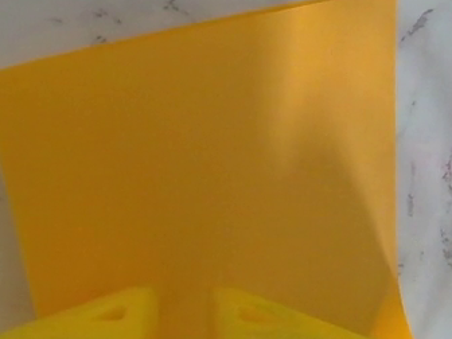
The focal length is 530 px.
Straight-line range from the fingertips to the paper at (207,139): 3.2cm.
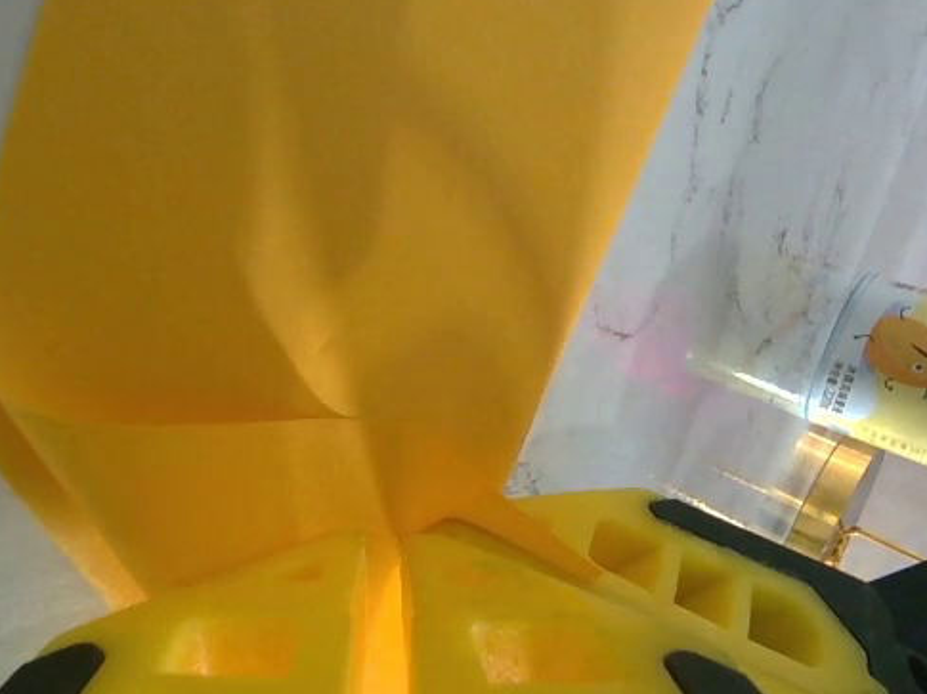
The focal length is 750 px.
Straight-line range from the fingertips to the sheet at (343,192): 4.8cm.
